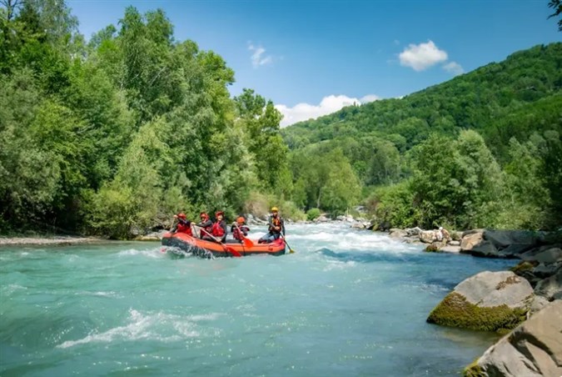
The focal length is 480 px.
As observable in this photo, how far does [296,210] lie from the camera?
58219mm

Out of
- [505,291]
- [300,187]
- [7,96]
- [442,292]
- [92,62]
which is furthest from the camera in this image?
[300,187]

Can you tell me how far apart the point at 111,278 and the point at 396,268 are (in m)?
8.71

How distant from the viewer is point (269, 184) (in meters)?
50.1

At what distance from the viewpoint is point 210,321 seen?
8172mm

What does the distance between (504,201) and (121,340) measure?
90.5ft

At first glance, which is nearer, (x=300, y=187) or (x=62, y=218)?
(x=62, y=218)

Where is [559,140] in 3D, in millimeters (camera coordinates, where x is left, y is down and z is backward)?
(-10920, -1880, -18688)

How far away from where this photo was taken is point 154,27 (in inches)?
1152

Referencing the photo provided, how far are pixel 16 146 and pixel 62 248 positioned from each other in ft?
13.0

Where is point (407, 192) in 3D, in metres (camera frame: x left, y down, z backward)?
(-9.07, 0.27, -34.09)

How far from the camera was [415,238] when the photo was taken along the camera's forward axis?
2625cm

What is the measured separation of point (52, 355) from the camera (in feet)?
20.6

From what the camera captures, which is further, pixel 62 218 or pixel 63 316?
pixel 62 218

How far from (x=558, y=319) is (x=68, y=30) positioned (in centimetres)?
3728

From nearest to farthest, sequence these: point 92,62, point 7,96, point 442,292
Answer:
1. point 442,292
2. point 7,96
3. point 92,62

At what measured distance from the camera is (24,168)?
17.1m

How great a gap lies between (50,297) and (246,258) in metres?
8.57

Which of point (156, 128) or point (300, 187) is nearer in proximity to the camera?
point (156, 128)

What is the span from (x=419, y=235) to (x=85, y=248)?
17.0m

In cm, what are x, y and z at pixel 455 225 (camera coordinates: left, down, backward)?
(-1089, 232, -2978)

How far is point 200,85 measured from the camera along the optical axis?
3044 cm

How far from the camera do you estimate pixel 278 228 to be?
19.4 meters
